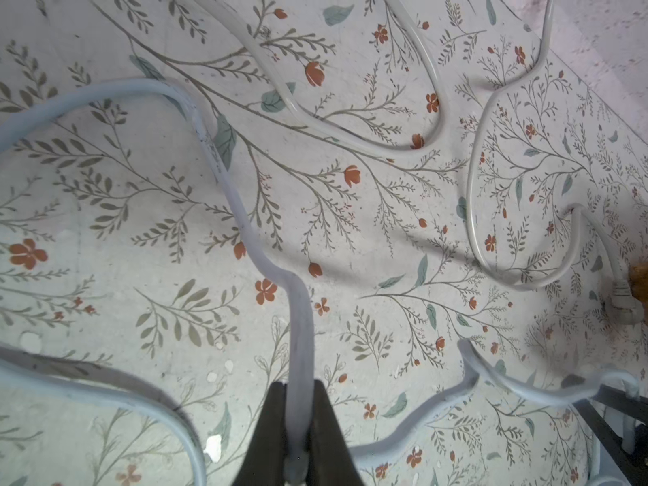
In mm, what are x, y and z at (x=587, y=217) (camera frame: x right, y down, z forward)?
(311, -29, 351)

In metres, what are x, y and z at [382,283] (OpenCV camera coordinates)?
(0.045, 0.030, 0.220)

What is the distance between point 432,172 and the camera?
24.3 centimetres

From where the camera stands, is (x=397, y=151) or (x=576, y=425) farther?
(x=576, y=425)

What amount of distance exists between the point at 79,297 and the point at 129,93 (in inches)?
4.29

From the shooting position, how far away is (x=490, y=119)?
10.89 inches

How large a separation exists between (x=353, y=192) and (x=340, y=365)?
0.401 ft

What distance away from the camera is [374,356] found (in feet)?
0.71

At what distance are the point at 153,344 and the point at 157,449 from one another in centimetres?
5.8

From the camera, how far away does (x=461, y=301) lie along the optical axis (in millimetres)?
259

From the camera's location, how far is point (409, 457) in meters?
0.23

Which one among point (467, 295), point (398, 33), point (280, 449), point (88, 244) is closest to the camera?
point (280, 449)

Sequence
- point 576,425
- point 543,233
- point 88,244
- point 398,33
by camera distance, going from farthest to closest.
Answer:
1. point 576,425
2. point 543,233
3. point 398,33
4. point 88,244

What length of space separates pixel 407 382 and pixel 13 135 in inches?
11.60

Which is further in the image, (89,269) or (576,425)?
(576,425)

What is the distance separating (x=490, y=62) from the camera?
0.28 m

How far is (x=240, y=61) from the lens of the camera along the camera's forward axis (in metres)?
0.17

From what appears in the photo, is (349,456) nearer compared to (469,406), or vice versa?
(349,456)

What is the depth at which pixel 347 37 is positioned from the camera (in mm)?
206

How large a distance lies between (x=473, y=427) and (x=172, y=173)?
32.1 cm

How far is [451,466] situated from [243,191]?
0.28m

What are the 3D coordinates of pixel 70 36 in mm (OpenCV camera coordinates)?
(-134, -103, 132)

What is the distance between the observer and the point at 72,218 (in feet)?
0.44
